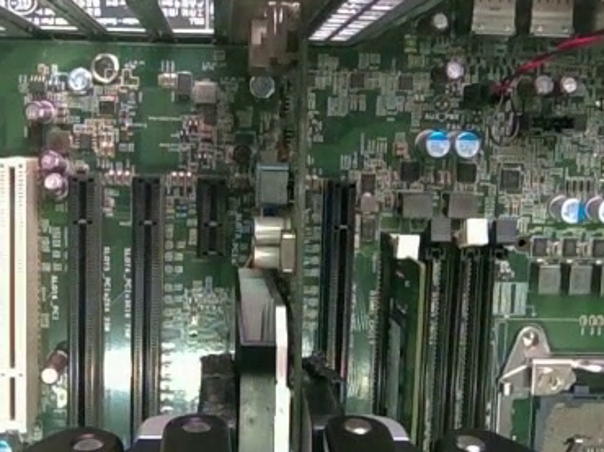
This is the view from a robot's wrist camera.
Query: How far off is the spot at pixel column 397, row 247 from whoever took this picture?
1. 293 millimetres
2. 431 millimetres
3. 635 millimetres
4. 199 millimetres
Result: 4
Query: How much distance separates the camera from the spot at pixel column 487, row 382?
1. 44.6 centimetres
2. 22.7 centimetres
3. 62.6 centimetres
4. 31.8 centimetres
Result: 2
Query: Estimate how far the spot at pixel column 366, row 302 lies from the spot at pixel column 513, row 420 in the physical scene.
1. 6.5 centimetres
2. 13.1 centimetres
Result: 1
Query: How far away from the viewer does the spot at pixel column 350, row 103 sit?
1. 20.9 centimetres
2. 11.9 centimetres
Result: 1
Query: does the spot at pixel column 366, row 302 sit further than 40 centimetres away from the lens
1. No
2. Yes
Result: 1
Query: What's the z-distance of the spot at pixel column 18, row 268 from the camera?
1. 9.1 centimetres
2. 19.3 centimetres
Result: 2
